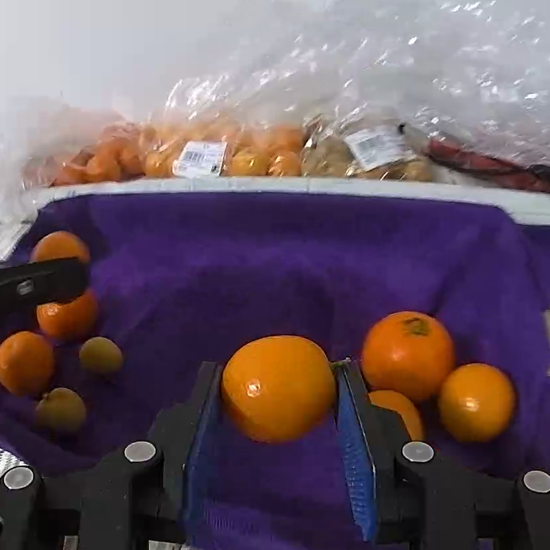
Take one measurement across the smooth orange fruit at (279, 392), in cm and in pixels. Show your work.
Real size ≈ 3.0 cm
Endpoints: (268, 337), (289, 441)
Apparent size = √((289 - 268)² + (441 - 337)²) = 106 px
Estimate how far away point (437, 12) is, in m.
0.290
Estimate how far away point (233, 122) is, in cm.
37.6
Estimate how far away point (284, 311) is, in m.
0.237
